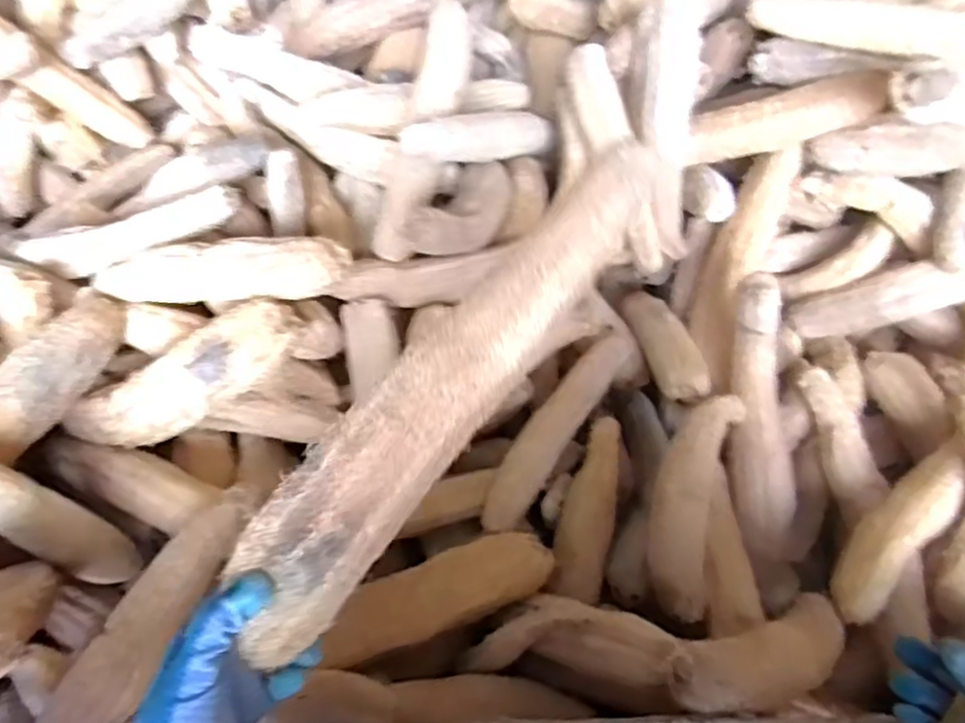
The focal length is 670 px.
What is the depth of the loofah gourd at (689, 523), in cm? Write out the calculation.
Edges: (716, 395), (673, 616)
True span ≈ 28.2 cm
Span in pixels = √((716 - 673)² + (616 - 395)²) = 225 px
Depth = focal length × true span / span in pixels = 670 × 28.2 / 225 = 84.0 cm
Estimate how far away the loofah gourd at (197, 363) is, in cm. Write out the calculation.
Edges: (82, 439), (293, 309)
True span ≈ 31.6 cm
Span in pixels = √((293 - 82)² + (439 - 309)²) = 248 px
Depth = focal length × true span / span in pixels = 670 × 31.6 / 248 = 85.4 cm
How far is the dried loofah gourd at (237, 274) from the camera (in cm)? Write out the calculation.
Edges: (95, 274), (351, 266)
True span ≈ 33.2 cm
Span in pixels = √((351 - 95)² + (274 - 266)²) = 256 px
Depth = focal length × true span / span in pixels = 670 × 33.2 / 256 = 86.9 cm
